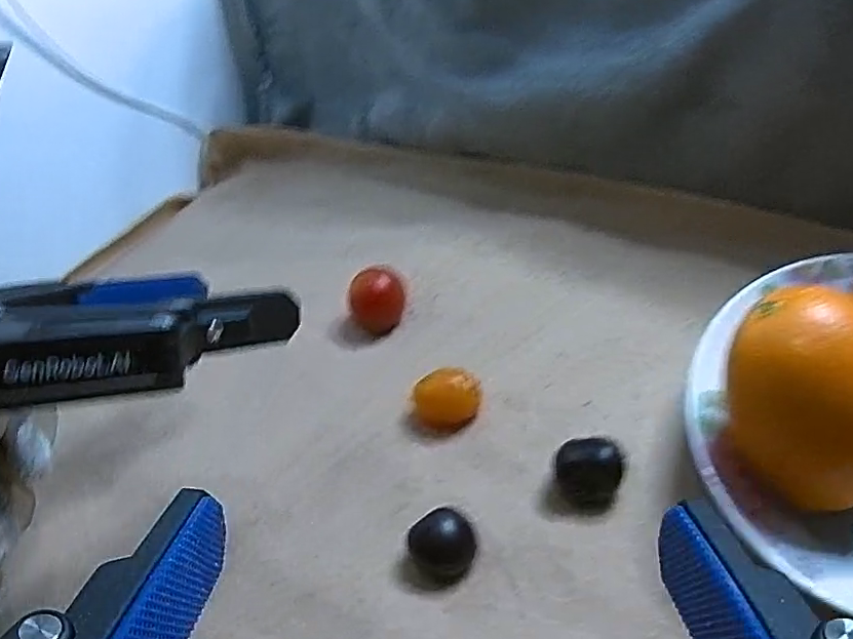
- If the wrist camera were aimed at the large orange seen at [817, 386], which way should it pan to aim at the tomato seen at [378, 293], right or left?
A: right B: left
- B
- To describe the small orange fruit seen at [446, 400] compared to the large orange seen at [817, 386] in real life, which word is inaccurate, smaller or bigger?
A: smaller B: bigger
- B
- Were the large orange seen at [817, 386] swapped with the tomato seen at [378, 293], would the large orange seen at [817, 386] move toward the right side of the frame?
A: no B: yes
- A
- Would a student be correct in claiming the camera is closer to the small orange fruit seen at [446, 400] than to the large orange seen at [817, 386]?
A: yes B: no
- B
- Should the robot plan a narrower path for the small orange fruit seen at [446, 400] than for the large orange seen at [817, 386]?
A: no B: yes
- B
